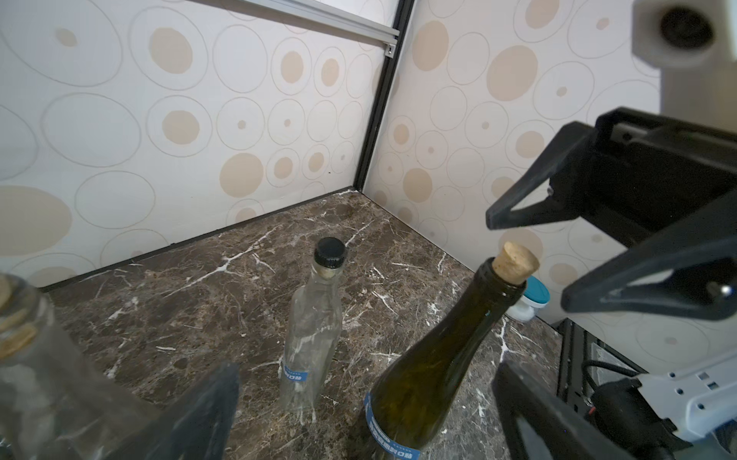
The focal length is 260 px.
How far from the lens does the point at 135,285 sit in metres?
0.437

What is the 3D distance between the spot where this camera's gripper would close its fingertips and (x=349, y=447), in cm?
34.0

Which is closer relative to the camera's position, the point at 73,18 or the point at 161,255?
the point at 73,18

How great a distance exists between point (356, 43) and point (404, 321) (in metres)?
0.630

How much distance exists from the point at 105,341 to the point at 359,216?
0.570m

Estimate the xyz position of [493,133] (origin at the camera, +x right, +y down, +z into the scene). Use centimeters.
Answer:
(32.5, -22.7, 65.4)

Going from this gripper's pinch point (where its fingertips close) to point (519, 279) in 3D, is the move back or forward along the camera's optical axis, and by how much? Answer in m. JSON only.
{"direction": "forward", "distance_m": 0.056}

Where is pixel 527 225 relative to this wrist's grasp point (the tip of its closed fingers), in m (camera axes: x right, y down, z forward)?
(0.117, -0.053, 0.090)

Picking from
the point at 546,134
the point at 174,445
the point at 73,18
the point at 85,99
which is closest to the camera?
the point at 174,445

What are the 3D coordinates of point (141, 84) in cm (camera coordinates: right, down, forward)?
(-34.1, -20.6, 39.1)

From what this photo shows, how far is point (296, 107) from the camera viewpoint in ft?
2.023

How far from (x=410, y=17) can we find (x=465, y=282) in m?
0.678

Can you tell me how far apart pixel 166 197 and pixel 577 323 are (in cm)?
99.3

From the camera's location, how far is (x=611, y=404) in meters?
0.369

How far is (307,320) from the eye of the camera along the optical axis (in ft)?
0.842

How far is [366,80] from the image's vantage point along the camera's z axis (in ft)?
2.420

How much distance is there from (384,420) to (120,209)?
0.535 metres

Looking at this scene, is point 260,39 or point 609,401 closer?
point 609,401

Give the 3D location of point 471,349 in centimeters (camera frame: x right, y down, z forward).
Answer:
(7.6, 8.0, 18.3)

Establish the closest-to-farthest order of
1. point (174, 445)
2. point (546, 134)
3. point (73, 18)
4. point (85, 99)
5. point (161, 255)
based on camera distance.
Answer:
point (174, 445), point (73, 18), point (85, 99), point (161, 255), point (546, 134)

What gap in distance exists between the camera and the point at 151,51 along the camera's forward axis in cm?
38.0

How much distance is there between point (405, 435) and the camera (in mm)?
229

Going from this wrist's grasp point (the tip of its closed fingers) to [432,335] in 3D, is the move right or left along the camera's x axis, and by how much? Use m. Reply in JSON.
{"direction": "right", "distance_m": 0.053}

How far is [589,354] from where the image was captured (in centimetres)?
59.4

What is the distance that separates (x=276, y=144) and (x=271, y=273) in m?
0.296

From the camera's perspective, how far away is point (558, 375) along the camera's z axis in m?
0.531

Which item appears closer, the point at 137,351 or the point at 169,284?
the point at 137,351
